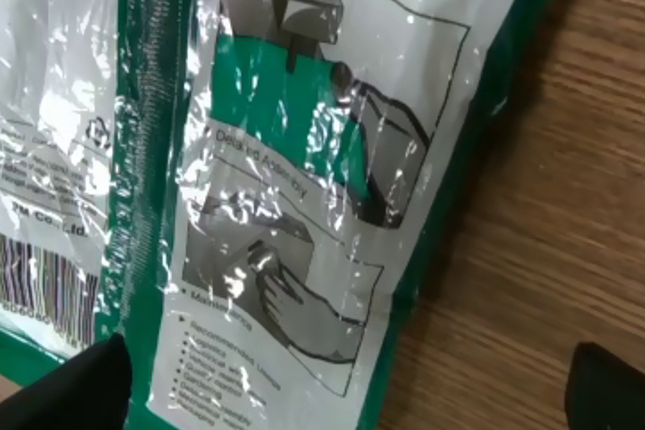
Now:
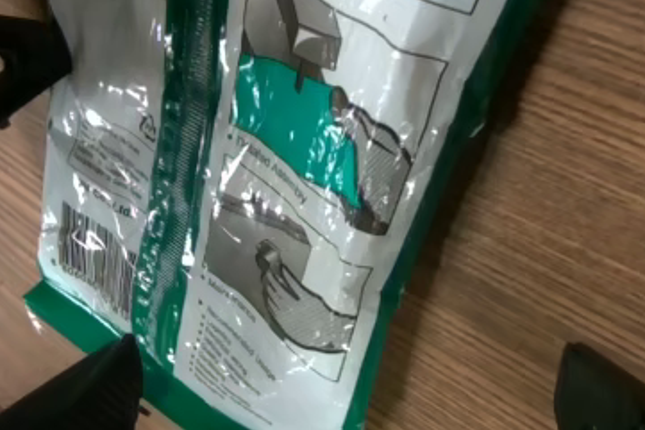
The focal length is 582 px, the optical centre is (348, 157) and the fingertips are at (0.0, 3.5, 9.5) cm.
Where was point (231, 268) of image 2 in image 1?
[219, 276]
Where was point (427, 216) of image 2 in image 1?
[445, 205]
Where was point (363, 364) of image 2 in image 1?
[373, 377]
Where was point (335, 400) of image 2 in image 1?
[341, 417]
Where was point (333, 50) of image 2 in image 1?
[332, 21]
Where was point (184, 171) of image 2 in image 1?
[150, 176]
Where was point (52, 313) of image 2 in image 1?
out of view
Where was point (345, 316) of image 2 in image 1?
[354, 322]
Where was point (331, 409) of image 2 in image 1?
[337, 428]
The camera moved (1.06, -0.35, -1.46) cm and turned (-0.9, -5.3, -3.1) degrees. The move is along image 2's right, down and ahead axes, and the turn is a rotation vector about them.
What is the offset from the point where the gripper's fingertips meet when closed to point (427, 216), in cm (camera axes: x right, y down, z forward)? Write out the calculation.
Same point in image 1: (445, 205)
Lens distortion: small
With the camera's turn undone = (445, 205) rotated by (0.9, 5.3, 3.1) degrees = (499, 203)
Disparity in x = 499 - 427 = 72 px
Pixels from centre = 499 - 348 = 151 px
Depth = (focal length * move right - pixels from centre * move ahead) / disparity = (582 * 1.06 - 151 * (-1.46)) / 72 = (616.92 - (-220.46)) / 72 = 837.38 / 72 = 11.6 cm
Right of the camera = (x - centre x) * depth / focal length = (427 - 348) * 11.6 / 582 = 1.6 cm
Down from the camera = (y - centre y) * depth / focal length = (216 - 157) * 11.6 / 582 = 1.2 cm
From the fingertips = (right, down, depth) - fingertips = (1.6, 1.2, 11.6) - (0.0, 3.5, 9.5) = (1.6, -2.3, 2.1) cm
Would the fingertips close on that exact spot? no
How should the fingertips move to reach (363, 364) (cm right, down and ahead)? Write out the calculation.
Same point in image 1: (373, 377)
Lens distortion: small
With the camera's turn undone = (373, 377) rotated by (0.9, 5.3, 3.1) degrees = (415, 371)
Disparity in x = 415 - 363 = 52 px
Pixels from centre = 415 - 348 = 67 px
Depth = (focal length * move right - pixels from centre * move ahead) / disparity = (582 * 1.06 - 67 * (-1.46)) / 52 = (616.92 - (-97.82)) / 52 = 714.74 / 52 = 13.7 cm
Right of the camera = (x - centre x) * depth / focal length = (363 - 348) * 13.7 / 582 = 0.4 cm
Down from the camera = (y - centre y) * depth / focal length = (364 - 157) * 13.7 / 582 = 4.9 cm
From the fingertips = (right, down, depth) - fingertips = (0.4, 4.9, 13.7) - (0.0, 3.5, 9.5) = (0.4, 1.4, 4.2) cm
Would the fingertips close on that exact spot? no
